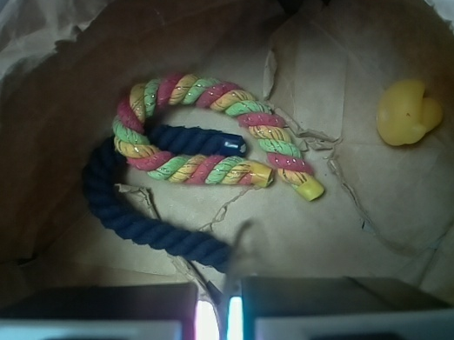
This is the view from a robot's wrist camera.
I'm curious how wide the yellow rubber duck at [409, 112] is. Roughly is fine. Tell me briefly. Approximately 3 cm.
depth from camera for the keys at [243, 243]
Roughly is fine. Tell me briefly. Looks like 18 cm.
